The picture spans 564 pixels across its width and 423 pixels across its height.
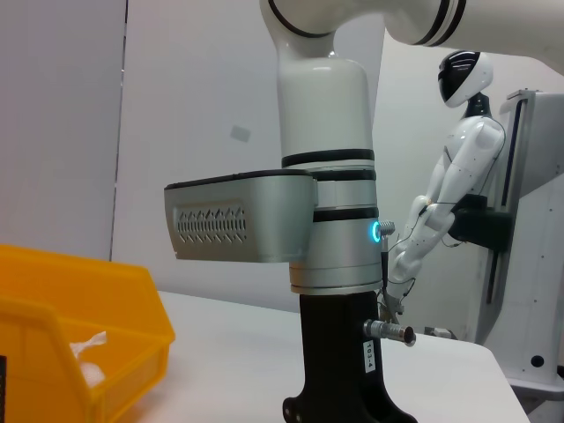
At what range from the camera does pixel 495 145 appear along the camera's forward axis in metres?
1.814

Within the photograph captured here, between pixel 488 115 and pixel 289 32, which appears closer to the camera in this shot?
pixel 289 32

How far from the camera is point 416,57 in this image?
2461 mm

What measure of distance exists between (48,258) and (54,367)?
0.168 m

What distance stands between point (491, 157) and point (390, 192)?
2.495ft

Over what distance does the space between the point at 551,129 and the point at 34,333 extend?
6.194ft

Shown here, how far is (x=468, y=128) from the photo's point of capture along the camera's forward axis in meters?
1.902

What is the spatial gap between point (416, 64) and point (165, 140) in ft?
6.147

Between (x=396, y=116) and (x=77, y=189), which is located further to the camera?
(x=396, y=116)

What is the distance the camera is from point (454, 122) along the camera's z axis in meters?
2.484

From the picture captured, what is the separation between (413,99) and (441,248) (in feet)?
2.326

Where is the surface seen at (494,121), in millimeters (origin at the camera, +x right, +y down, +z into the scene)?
(752, -320, 1864)

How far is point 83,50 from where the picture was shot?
0.795 meters

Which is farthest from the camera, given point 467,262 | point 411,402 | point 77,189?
point 467,262

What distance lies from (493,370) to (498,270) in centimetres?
140.9

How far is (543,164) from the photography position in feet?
6.159

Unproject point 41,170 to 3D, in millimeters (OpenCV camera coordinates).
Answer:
(-305, -57, 705)

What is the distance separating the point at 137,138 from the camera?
88.5 cm

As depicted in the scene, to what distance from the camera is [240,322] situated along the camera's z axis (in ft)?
2.459

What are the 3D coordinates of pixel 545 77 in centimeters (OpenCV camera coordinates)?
(119.1, -60.4, 240.2)

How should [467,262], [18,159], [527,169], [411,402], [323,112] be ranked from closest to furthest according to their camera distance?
[323,112] → [411,402] → [18,159] → [527,169] → [467,262]

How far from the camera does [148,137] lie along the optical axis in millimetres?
882
